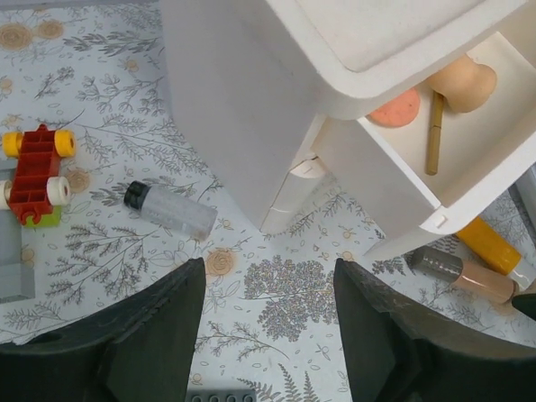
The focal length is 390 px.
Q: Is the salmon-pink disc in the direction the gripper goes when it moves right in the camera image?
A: Yes.
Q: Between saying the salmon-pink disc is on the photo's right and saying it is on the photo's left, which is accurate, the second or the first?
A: The first.
